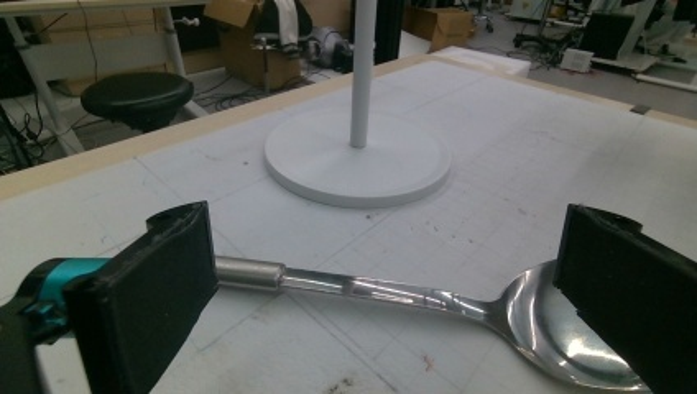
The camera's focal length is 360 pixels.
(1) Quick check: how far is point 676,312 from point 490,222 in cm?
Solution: ~26.6 centimeters
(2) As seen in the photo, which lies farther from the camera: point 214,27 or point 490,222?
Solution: Probably point 214,27.
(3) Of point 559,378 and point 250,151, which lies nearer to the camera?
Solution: The closer one is point 559,378.
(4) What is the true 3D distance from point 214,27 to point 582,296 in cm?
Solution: Best guess: 305.8 centimeters.
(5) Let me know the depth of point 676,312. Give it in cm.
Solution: That's 6.3 centimeters.
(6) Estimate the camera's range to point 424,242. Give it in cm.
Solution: 29.6 centimeters, roughly.
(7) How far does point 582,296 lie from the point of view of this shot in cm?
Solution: Close to 8.3 centimeters.
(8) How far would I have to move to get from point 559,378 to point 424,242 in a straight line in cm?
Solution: About 12.8 centimeters.
